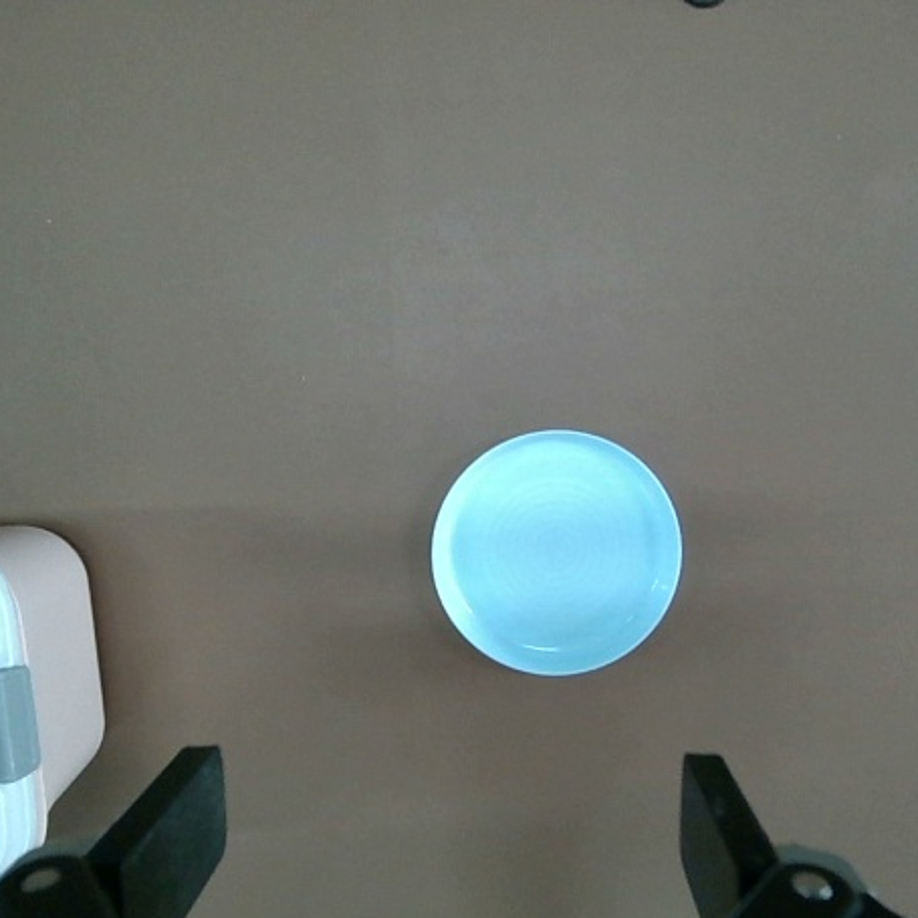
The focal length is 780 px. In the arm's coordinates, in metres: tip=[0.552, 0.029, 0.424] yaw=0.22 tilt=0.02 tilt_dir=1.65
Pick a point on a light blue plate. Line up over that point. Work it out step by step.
Light blue plate: pixel (557, 533)
Going straight down, the gripper lands at: (490, 512)
Gap right in the picture ≈ 0.050 m
Gap up in the picture ≈ -0.017 m
Picture right, in the arm's axes = (cos(yaw), sin(yaw)) = (cos(0.22), sin(0.22)) = (0.976, 0.218)
Picture up, in the arm's axes = (-sin(yaw), cos(yaw)) = (-0.218, 0.976)
Move = gap right × picture right + gap up × picture up = 0.050 × (0.976, 0.218) + (-0.017) × (-0.218, 0.976) = (0.053, -0.006) m
Target = tip + move = (0.552, 0.029) + (0.053, -0.006) = (0.605, 0.023) m
Distance to move = √(0.053² + (-0.006)²) = 0.053 m
Lined up to begin with (within 0.02 m)? 0.053 ≥ 0.02, so no
